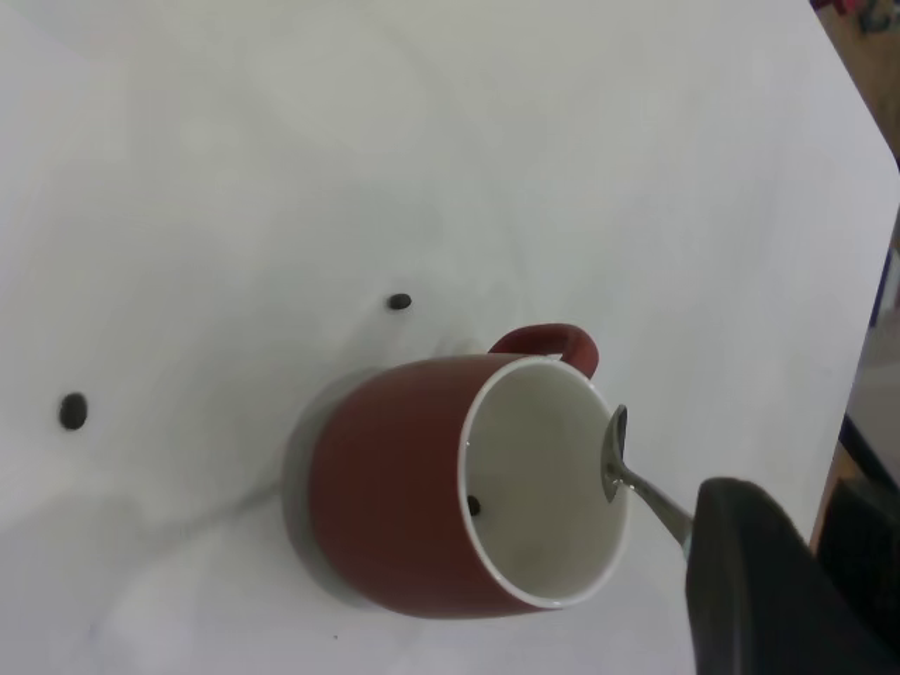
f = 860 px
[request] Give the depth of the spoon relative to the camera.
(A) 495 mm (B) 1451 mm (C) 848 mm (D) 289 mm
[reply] D
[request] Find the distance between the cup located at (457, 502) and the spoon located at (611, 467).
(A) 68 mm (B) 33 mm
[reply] A
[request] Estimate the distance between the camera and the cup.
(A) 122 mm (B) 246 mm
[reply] B
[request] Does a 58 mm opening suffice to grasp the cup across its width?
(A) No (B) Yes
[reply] A
